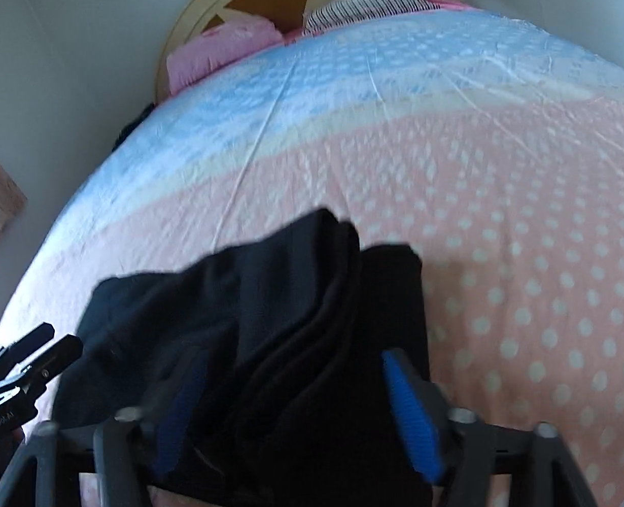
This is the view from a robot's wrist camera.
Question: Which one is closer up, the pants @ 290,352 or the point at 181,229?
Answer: The pants @ 290,352

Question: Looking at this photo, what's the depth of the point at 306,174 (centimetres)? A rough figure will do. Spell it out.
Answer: Thirty-two centimetres

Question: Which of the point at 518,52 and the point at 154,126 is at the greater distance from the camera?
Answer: The point at 154,126

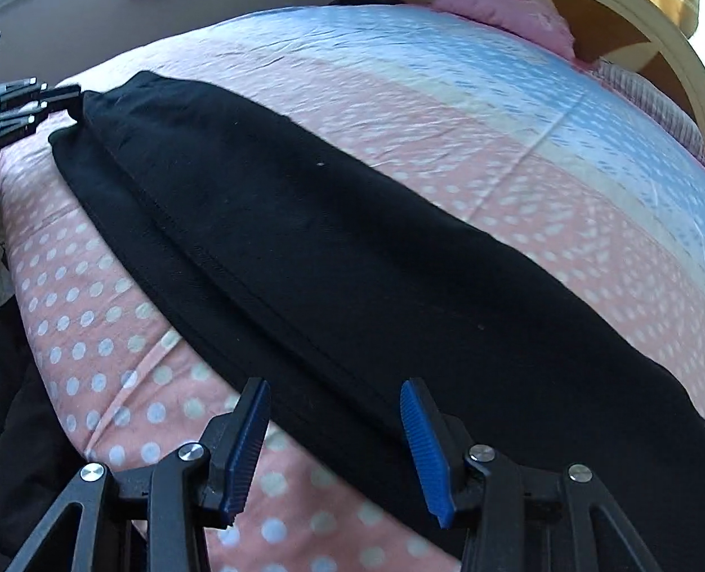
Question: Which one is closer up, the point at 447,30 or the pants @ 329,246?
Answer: The pants @ 329,246

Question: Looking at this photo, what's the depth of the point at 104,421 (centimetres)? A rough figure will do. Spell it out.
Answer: Twelve centimetres

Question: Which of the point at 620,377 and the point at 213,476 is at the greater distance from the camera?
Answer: The point at 620,377

